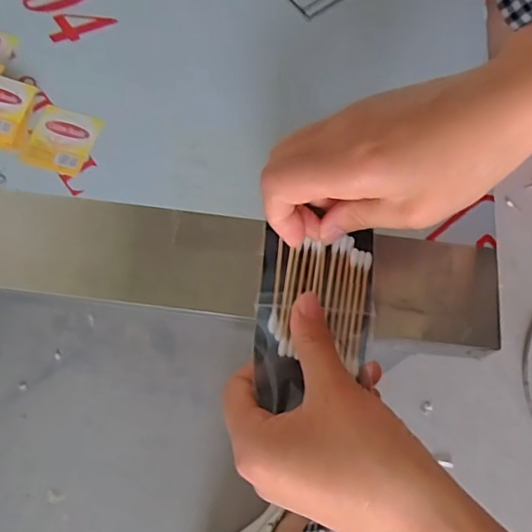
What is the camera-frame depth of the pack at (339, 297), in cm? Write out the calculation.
Edge pixels: (270, 226), (260, 407)
Actual size parallel to the image plane ≈ 9.8 cm
Size in pixels = sqrt((270 - 260)^2 + (407 - 226)^2) = 181 px
Focal length ≈ 510 px
Depth = focal length * actual size / size in pixels = 510 * 9.8 / 181 = 27.6 cm
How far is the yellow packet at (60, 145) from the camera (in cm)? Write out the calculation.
Edge pixels: (28, 134), (90, 153)
Actual size parallel to the image plane ≈ 4.0 cm
Size in pixels = sqrt((90 - 28)^2 + (153 - 134)^2) = 65 px
Depth = focal length * actual size / size in pixels = 510 * 4.0 / 65 = 31.4 cm
